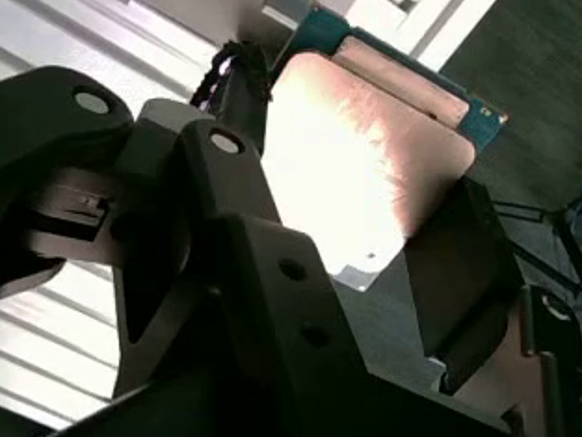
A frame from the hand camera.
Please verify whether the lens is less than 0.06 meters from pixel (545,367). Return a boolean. false
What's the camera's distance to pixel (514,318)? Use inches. 4.7 inches
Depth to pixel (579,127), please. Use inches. 54.4 inches
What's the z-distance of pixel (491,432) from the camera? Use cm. 9.1 centimeters
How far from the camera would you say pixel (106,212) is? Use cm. 10.8 centimeters
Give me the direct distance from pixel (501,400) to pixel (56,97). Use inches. 3.0 inches
